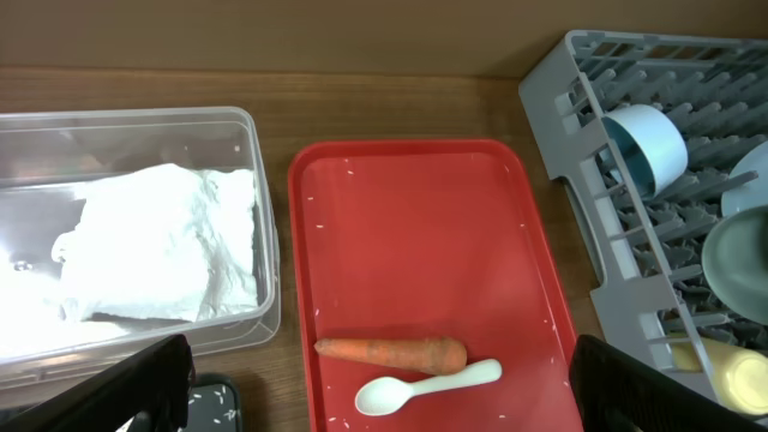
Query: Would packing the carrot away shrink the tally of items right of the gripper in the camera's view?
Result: Yes.
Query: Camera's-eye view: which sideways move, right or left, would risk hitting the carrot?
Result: Right.
